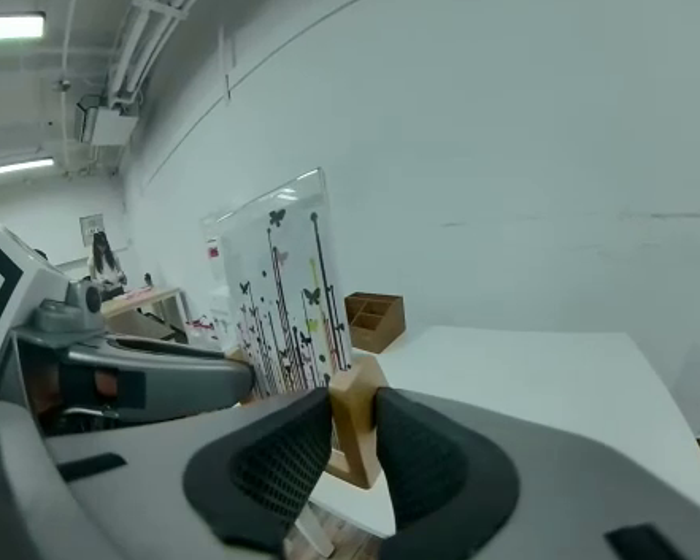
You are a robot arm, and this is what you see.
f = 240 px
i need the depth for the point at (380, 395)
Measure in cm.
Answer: About 10.6 cm.
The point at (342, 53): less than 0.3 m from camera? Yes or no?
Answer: No.
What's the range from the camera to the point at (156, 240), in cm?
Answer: About 271.8 cm.
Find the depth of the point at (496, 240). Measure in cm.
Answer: About 74.4 cm.
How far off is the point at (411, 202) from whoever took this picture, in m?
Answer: About 0.868 m.
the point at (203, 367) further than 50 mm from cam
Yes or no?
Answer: Yes.
